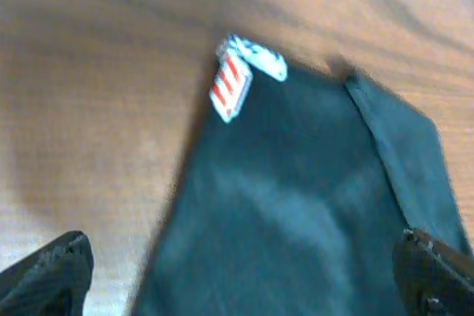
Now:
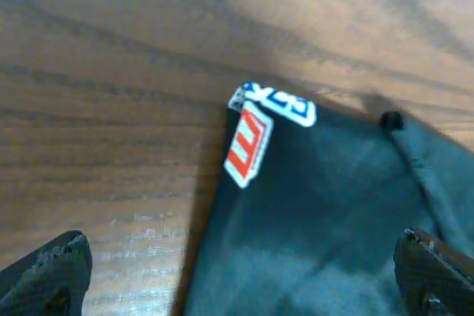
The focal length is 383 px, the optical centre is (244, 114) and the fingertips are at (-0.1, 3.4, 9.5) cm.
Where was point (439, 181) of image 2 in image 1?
[388, 134]
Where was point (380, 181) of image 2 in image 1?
[340, 130]
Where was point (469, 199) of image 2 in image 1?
[413, 151]
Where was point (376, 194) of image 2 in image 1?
[335, 140]
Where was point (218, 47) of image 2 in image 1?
[210, 9]
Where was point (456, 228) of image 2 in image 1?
[402, 173]
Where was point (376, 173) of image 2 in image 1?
[336, 123]
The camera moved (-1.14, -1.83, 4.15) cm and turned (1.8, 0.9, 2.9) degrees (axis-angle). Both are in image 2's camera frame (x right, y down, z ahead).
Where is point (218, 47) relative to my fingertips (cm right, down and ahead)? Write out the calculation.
Match in image 1: (210, 9)
Lens distortion: small
Without the rotation = (210, 9) rotated by (-1.8, -0.9, -2.9) degrees = (199, 24)
Shift in y = 24 − 47 = -23 px
Pixels from centre = 24 − 114 = -90 px
Depth = (focal length × move down − pixels from centre × move ahead) ÷ shift = (383 × (-1.83) − (-90) × 4.15) ÷ (-23) = (-700.89 − (-373.5)) ÷ (-23) = -327.39 ÷ (-23) = 14.2 cm
Right of the camera = (x − centre x) × depth ÷ focal length = (218 − 244) × 14.2 ÷ 383 = -1.0 cm
Down from the camera = (y − centre y) × depth ÷ focal length = (47 − 114) × 14.2 ÷ 383 = -2.5 cm
From the fingertips = (right, down, depth) − fingertips = (-1.0, -2.5, 14.2) − (-0.1, 3.4, 9.5) = (-0.9, -5.9, 4.7) cm
Between the fingers? no
